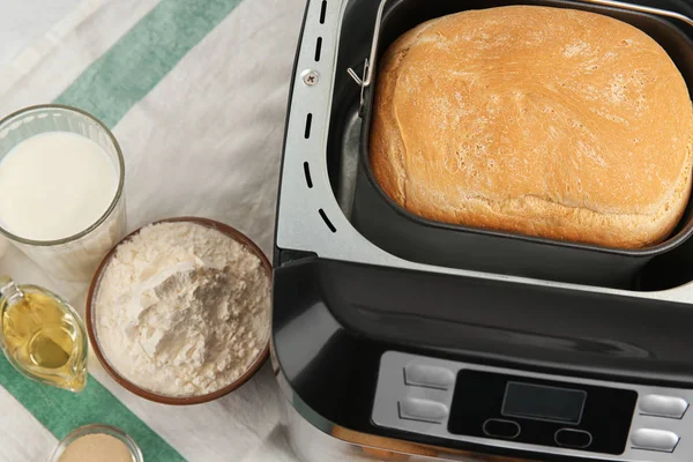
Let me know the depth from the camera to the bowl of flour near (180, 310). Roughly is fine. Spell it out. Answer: eighty-nine centimetres
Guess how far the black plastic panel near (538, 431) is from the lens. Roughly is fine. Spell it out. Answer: seventy-one centimetres
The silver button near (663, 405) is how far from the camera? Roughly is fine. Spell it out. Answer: seventy centimetres
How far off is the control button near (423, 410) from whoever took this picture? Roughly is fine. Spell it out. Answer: seventy-one centimetres
